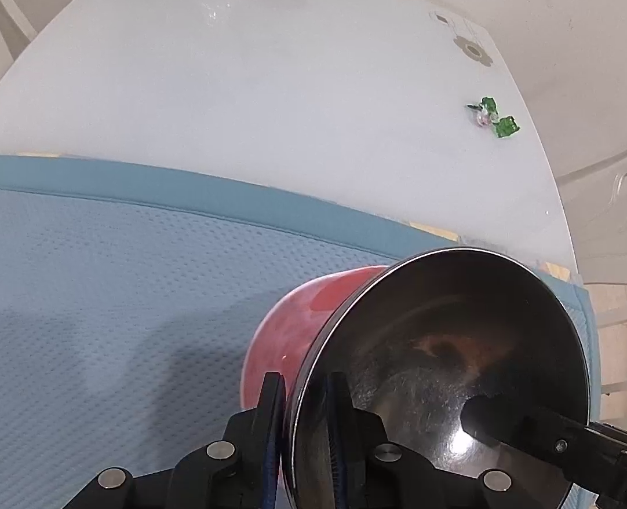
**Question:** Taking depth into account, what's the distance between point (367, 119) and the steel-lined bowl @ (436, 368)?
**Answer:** ~267 mm.

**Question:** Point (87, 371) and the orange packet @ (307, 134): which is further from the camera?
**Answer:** I'd need a view that shows the orange packet, and this one doesn't.

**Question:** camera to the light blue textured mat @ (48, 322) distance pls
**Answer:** ~185 mm.

